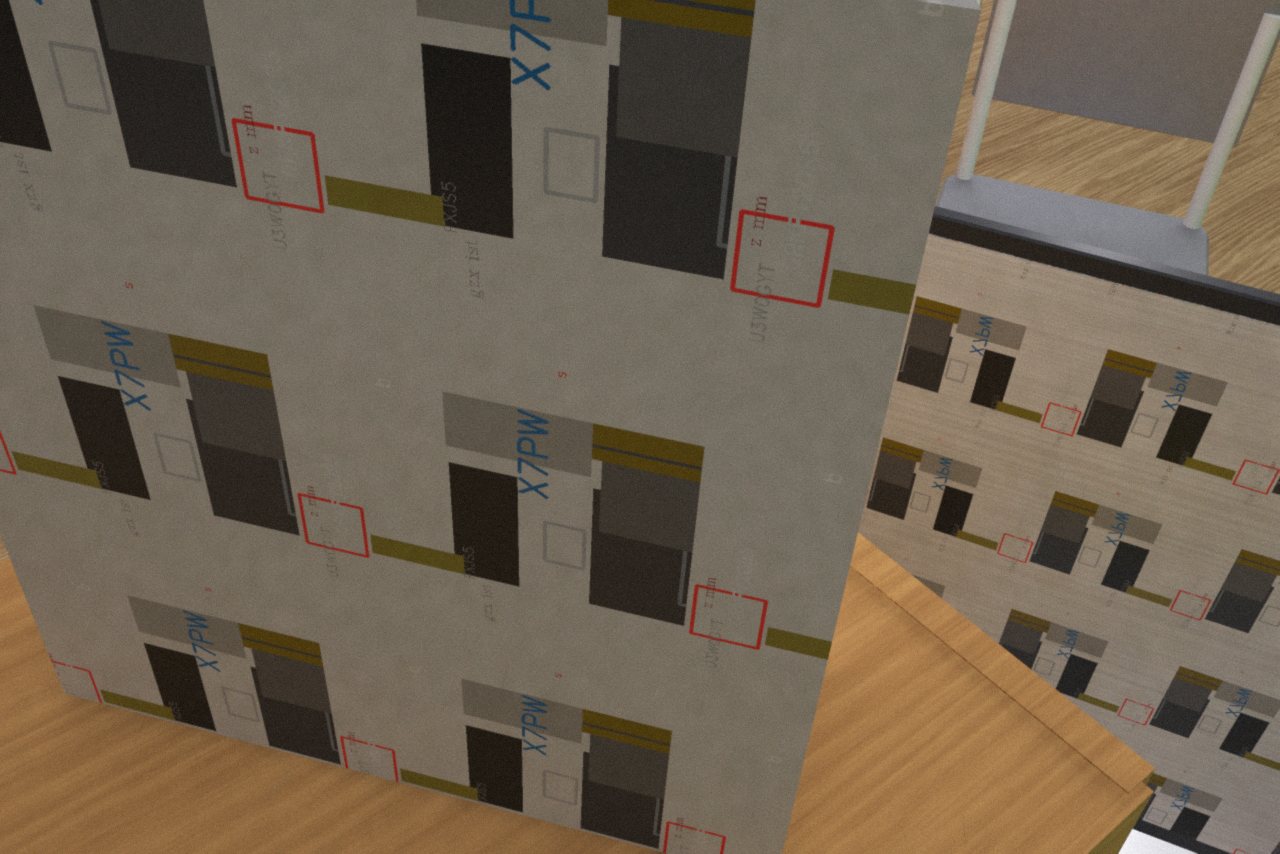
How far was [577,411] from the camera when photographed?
0.682 feet

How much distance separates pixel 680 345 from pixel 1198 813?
56.8 cm

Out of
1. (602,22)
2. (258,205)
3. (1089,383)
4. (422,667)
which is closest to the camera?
(602,22)

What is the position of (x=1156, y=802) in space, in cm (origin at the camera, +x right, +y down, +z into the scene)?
(26.8, 19.5, 64.9)

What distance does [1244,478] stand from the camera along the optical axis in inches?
20.32

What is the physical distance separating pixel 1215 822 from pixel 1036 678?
38.7cm

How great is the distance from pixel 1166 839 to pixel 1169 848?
0.15 meters

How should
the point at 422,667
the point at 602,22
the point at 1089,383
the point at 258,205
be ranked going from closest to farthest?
the point at 602,22
the point at 258,205
the point at 422,667
the point at 1089,383

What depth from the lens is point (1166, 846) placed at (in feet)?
2.61

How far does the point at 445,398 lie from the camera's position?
0.701 feet

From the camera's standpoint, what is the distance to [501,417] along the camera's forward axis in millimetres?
213

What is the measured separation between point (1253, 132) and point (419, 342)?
3.67m

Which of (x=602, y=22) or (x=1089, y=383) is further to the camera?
(x=1089, y=383)

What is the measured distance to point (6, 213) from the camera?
213mm

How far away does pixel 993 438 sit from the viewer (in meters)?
0.56

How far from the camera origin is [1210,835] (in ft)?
2.12

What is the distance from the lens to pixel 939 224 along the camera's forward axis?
50.5cm

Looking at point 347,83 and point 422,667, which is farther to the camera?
point 422,667

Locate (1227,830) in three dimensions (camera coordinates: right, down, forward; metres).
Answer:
(0.300, 0.206, 0.640)

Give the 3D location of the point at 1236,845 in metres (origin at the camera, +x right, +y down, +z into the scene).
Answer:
(0.307, 0.215, 0.644)

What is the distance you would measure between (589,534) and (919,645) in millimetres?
146

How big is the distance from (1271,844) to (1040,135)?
293.2 centimetres
